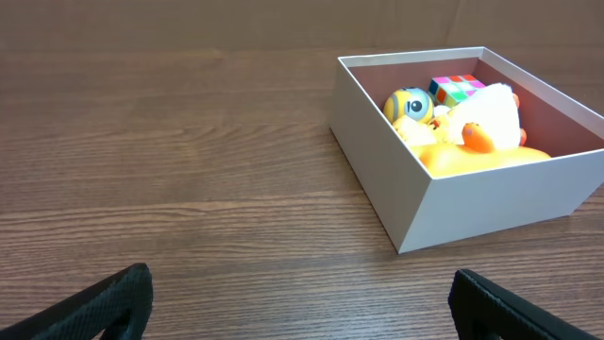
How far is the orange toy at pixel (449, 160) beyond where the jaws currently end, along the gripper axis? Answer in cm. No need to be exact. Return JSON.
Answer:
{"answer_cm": 17}
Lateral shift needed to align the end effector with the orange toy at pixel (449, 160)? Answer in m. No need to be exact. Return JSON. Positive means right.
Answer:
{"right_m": 0.12}
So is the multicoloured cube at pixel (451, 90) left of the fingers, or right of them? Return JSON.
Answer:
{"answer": "right"}
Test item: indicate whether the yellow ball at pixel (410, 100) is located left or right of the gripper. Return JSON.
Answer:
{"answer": "right"}
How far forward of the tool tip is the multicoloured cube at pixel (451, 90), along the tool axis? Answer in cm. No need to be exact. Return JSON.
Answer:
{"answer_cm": 29}
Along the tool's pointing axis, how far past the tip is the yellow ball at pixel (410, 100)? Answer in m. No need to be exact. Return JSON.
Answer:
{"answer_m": 0.27}
